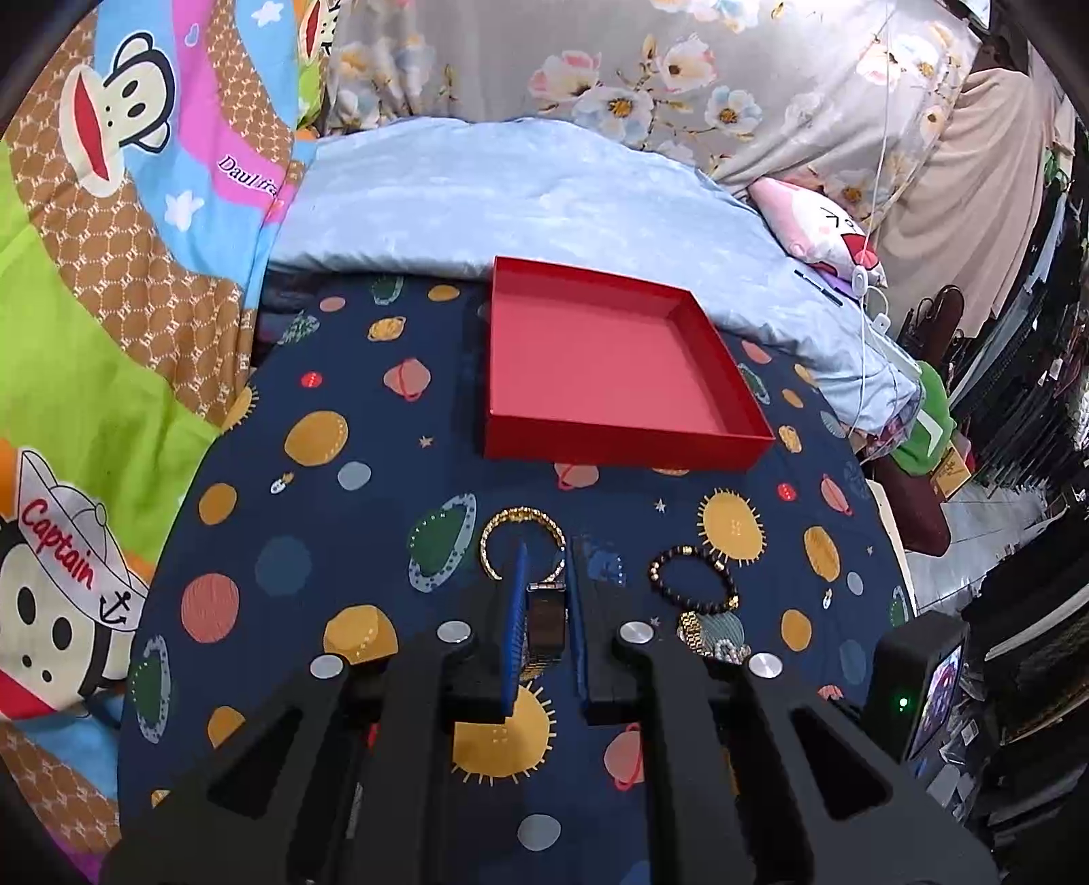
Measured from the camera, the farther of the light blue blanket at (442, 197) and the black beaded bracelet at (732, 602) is the light blue blanket.
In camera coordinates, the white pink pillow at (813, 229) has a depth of 81.8 centimeters.
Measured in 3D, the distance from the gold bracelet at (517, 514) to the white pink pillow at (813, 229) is 107.4 centimeters.
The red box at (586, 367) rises 5.1 centimeters from the bed.
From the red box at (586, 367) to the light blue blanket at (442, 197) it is 37.5 centimeters.
